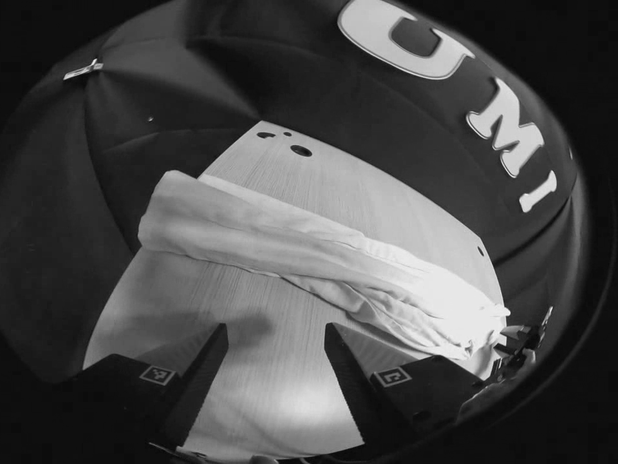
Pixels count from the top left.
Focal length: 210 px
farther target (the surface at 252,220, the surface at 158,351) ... The surface at 252,220
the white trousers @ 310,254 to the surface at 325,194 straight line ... 15.6 cm
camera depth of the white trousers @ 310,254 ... 24.6 cm
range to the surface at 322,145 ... 54.1 cm
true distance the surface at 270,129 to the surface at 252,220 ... 38.6 cm
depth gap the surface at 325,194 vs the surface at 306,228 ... 7.9 cm
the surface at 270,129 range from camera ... 47.8 cm
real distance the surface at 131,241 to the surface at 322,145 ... 68.2 cm
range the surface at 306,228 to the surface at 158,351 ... 23.5 cm
